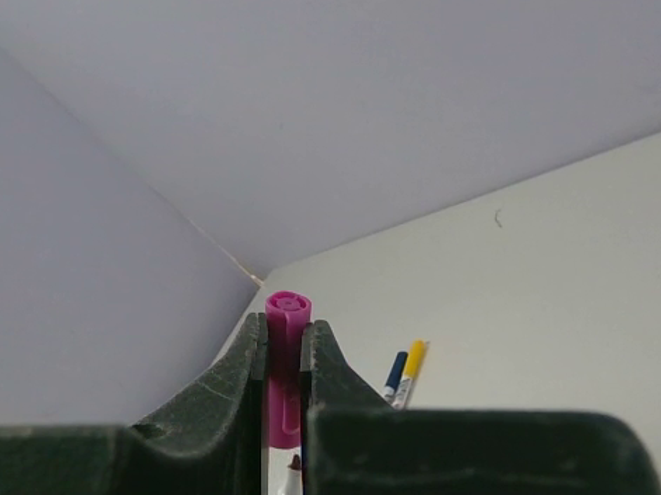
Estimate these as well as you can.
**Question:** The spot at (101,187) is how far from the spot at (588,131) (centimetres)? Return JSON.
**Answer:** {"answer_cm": 70.6}

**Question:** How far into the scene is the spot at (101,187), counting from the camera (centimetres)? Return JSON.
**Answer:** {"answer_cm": 88.2}

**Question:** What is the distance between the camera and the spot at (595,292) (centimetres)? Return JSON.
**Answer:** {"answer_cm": 44.4}

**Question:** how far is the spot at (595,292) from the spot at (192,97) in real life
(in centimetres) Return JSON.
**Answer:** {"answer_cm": 55.8}

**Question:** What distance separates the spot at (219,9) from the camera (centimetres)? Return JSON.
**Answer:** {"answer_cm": 63.0}

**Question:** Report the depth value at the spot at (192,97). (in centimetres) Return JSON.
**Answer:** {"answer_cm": 75.1}

